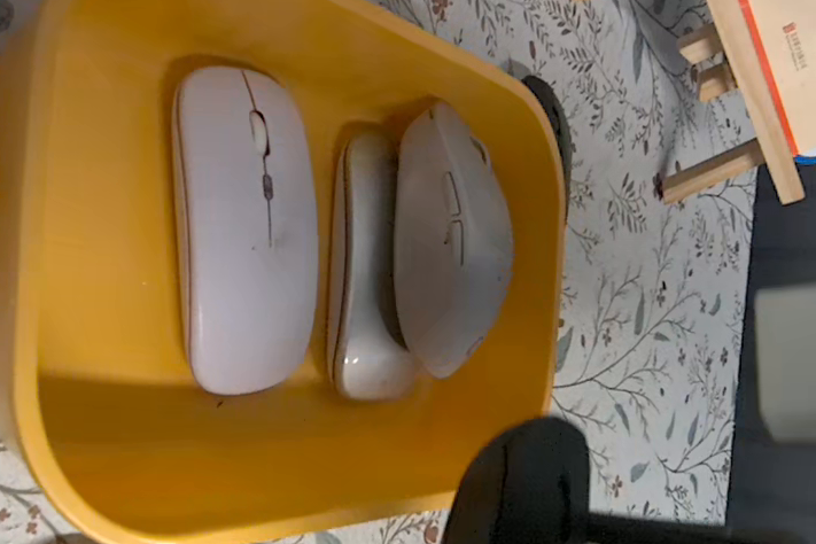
Question: Sanity check: how long is the white mouse at pixel <243, 185> really?
1: 166 mm
2: 108 mm
3: 255 mm
4: 393 mm
Answer: 2: 108 mm

